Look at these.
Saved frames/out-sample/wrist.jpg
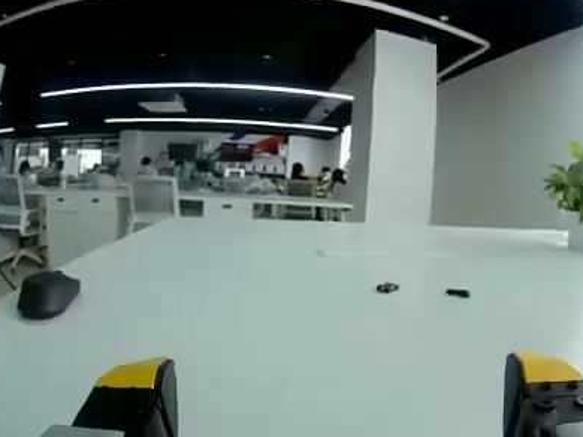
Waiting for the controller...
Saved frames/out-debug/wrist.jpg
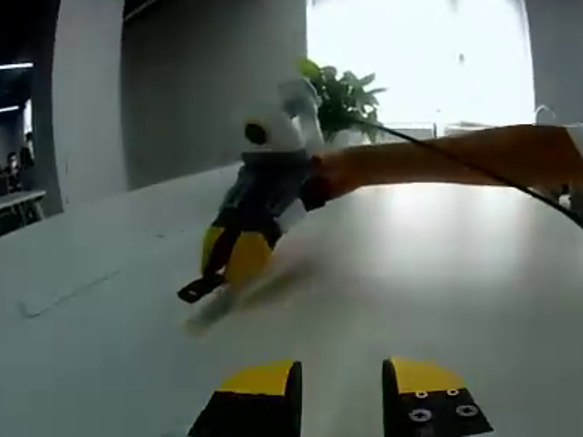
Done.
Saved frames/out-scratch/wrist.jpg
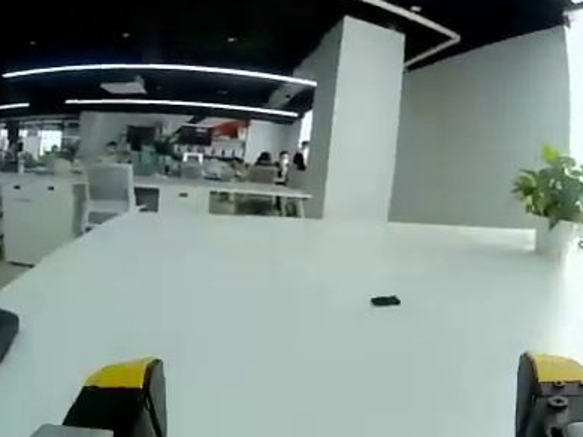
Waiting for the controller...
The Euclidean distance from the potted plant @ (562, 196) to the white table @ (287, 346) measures 0.95m.
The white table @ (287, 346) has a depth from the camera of 0.31m.
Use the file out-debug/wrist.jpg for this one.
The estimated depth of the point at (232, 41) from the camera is 2.46m.
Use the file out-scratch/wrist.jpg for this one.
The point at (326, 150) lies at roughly 2.94m from the camera.
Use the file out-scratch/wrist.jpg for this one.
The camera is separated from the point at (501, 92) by 2.28m.
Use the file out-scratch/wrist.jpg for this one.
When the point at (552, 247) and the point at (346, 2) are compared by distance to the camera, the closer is the point at (552, 247).
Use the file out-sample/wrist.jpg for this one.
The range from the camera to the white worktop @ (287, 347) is 0.25m.
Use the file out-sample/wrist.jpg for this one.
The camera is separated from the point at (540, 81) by 1.98m.
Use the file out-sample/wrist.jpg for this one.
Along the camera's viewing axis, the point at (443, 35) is 2.64m out.
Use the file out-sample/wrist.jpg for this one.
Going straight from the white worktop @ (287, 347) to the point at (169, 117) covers 5.57m.
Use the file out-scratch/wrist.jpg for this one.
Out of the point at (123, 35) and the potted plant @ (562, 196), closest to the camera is the potted plant @ (562, 196).
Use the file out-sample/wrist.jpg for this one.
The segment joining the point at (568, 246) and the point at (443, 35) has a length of 2.86m.
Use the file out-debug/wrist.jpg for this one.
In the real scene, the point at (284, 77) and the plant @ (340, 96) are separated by 1.66m, point to point.
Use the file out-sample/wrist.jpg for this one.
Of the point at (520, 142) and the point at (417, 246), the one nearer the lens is the point at (417, 246).
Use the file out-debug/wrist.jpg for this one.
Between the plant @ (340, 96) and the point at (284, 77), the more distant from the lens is the point at (284, 77).
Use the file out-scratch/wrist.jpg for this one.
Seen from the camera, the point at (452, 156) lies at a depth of 2.99m.
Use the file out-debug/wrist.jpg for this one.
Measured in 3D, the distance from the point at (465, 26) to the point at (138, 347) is 2.46m.
